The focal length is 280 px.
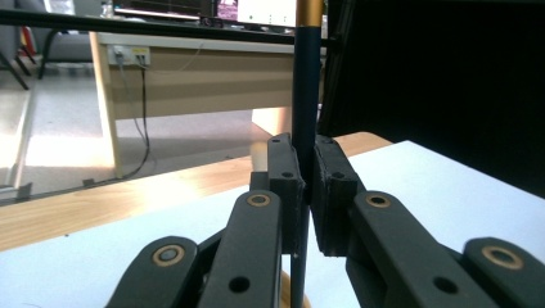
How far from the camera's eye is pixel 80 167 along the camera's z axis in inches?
60.86

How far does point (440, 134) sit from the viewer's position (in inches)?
41.78

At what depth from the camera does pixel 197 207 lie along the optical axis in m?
0.315

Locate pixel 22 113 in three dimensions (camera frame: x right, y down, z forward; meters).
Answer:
(-1.860, -0.301, 2.063)

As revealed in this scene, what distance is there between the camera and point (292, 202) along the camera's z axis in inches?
3.28

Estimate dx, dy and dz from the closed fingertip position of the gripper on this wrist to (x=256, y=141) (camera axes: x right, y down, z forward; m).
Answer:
(-0.130, -0.094, 2.026)

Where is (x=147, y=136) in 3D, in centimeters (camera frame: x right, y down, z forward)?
(-65.8, -9.1, 146.6)

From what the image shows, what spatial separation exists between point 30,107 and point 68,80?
2.945ft

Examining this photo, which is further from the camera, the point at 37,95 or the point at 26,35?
the point at 26,35

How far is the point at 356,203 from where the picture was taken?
0.073 m

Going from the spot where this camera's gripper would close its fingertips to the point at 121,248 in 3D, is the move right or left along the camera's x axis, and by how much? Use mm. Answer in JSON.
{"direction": "left", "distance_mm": 146}

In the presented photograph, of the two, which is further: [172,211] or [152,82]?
[152,82]

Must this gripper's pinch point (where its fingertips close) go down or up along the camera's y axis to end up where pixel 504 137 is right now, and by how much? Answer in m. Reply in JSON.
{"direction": "up", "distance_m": 0.053}

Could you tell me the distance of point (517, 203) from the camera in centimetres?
41.1

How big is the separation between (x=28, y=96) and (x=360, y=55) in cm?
270.8

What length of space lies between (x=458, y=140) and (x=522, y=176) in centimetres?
22.0

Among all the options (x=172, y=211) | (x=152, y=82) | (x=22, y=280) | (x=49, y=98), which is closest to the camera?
(x=22, y=280)

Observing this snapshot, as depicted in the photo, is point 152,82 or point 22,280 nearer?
point 22,280

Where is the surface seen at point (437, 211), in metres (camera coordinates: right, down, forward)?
(0.220, 0.076, 0.369)

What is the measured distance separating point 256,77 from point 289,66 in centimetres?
24.8

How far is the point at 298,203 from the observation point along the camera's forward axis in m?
0.084

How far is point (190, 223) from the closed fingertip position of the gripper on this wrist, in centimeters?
21.5

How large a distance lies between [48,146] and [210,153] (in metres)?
0.975

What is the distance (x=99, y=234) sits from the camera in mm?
262

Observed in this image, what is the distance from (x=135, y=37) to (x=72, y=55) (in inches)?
92.51

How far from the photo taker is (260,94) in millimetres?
1735

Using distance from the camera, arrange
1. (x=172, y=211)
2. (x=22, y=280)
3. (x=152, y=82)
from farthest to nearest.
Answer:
1. (x=152, y=82)
2. (x=172, y=211)
3. (x=22, y=280)
